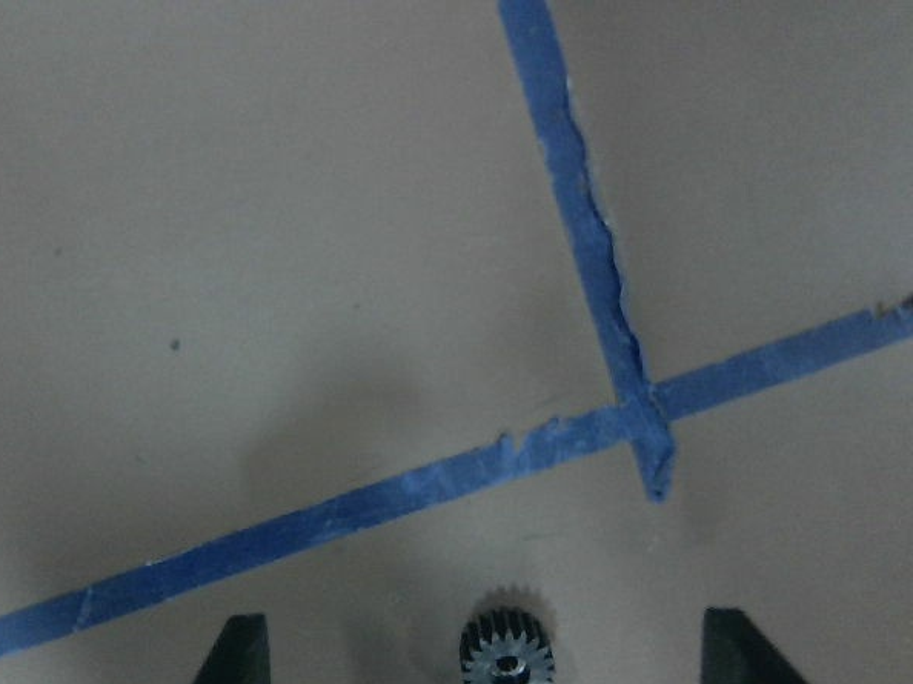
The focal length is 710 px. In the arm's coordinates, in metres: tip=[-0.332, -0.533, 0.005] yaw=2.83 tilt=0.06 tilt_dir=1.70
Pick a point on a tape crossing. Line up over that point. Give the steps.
Tape crossing: at (640, 420)
Where the gripper would land: (475, 599)
Error right in the picture ≈ 0.038 m
Error up in the picture ≈ 0.044 m
Picture right, in the arm's axes = (cos(yaw), sin(yaw)) = (cos(2.83), sin(2.83)) = (-0.952, 0.307)
Picture up, in the arm's axes = (-sin(yaw), cos(yaw)) = (-0.307, -0.952)
Move = error right × picture right + error up × picture up = 0.038 × (-0.952, 0.307) + 0.044 × (-0.307, -0.952) = (-0.050, -0.030) m
New position = tip + move = (-0.332, -0.533) + (-0.050, -0.030) = (-0.382, -0.563) m
Length of the move = √((-0.050)² + (-0.030)²) = 0.058 m
Lined up to begin with (within 0.02 m)? 0.058 ≥ 0.02, so no
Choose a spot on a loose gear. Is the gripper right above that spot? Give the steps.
Loose gear: at (506, 666)
Where the gripper would land: (475, 599)
Error right in the picture ≈ 0.007 m
Error up in the picture ≈ -0.015 m
Picture right, in the arm's axes = (cos(yaw), sin(yaw)) = (cos(2.83), sin(2.83)) = (-0.952, 0.307)
Picture up, in the arm's axes = (-sin(yaw), cos(yaw)) = (-0.307, -0.952)
Move = error right × picture right + error up × picture up = 0.007 × (-0.952, 0.307) + (-0.015) × (-0.307, -0.952) = (-0.002, 0.016) m
New position = tip + move = (-0.332, -0.533) + (-0.002, 0.016) = (-0.334, -0.517) m
Length of the move = √((-0.002)² + 0.016²) = 0.016 m
Lined up (within 0.02 m)? 0.016 < 0.02, so yes
